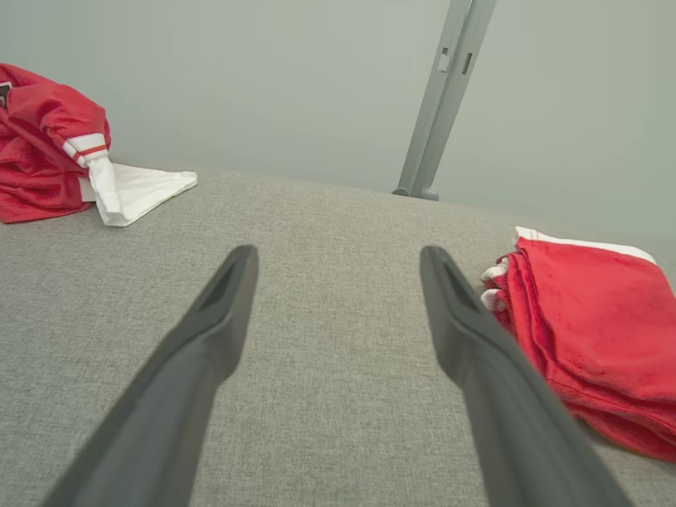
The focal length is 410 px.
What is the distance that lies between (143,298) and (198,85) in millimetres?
538

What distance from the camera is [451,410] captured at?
230mm

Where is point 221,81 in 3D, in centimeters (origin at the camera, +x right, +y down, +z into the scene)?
(-19.7, -29.3, 67.0)

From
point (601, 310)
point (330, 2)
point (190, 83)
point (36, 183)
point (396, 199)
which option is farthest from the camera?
point (190, 83)

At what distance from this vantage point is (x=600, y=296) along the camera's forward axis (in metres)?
0.272

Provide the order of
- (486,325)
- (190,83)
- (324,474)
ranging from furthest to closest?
1. (190,83)
2. (324,474)
3. (486,325)

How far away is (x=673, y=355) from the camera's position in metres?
0.238

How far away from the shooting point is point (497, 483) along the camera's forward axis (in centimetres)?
6.3

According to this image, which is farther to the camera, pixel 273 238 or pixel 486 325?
pixel 273 238

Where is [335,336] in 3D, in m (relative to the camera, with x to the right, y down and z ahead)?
(-0.002, 0.052, 0.255)

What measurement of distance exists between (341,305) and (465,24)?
1.965 feet

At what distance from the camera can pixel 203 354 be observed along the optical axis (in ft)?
0.244

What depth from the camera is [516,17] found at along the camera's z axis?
65.3 cm

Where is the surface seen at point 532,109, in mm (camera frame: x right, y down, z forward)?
(361, -268, 743)

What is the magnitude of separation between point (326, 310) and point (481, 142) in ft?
2.070

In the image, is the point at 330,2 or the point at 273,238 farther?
the point at 330,2

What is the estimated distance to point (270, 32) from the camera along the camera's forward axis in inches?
24.96

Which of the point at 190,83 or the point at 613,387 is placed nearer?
the point at 613,387

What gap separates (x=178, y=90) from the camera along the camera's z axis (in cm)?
67.4

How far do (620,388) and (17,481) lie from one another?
0.287 metres

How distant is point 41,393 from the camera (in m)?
0.191

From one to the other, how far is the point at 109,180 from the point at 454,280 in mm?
285

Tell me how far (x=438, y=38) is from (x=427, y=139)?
175 millimetres
